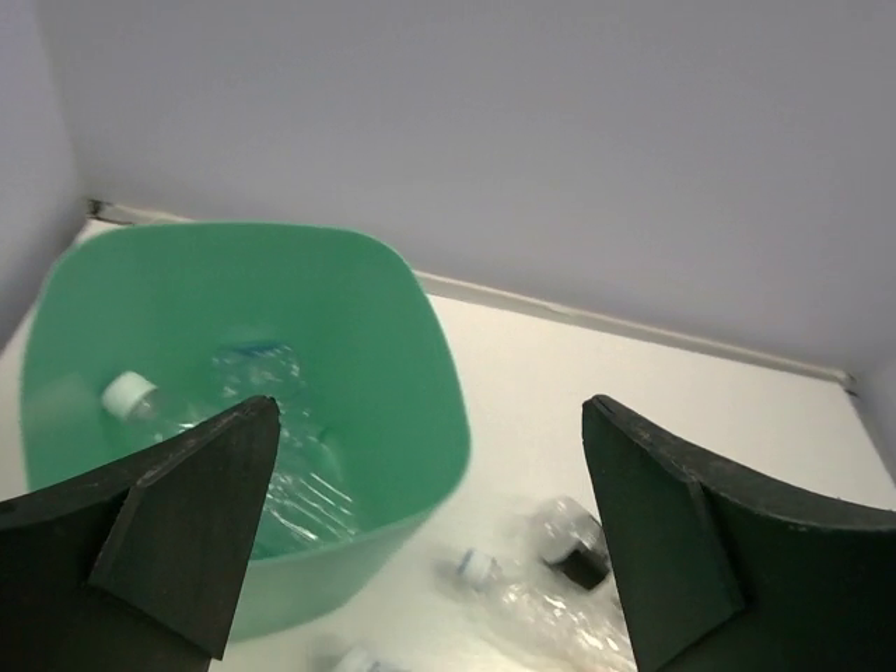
> After a pan to centre the white cap at 129,388 that stops halfway, on which side of centre does the white cap at 129,388 remain, left or right?
Left.
> With col = int(2 * x / width), which index would the white cap at 129,388 get, column 0 or column 1?
Column 0.
> Should a planner that only sees the right half of the picture be able to grasp the mint-green bin at 144,300?
No.
